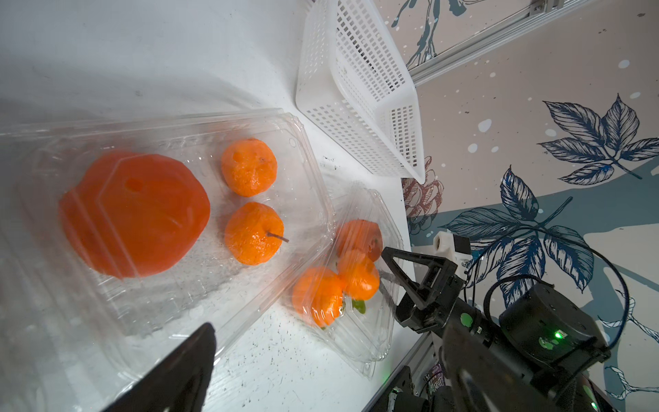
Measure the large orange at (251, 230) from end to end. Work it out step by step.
Physical size ≈ 5.5 cm
Edges: (236, 211), (272, 255)
Size in pixels = √((272 - 236)² + (255 - 211)²) = 57 px
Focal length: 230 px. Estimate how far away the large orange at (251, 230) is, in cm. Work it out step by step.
Depth = focal length × physical size / size in pixels = 230 × 5.5 / 57 = 22.2 cm
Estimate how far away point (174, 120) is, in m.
0.222
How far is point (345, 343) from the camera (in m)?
0.367
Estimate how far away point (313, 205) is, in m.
0.364
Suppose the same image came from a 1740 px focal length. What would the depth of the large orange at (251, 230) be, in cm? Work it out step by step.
Depth = focal length × physical size / size in pixels = 1740 × 5.5 / 57 = 167.9 cm
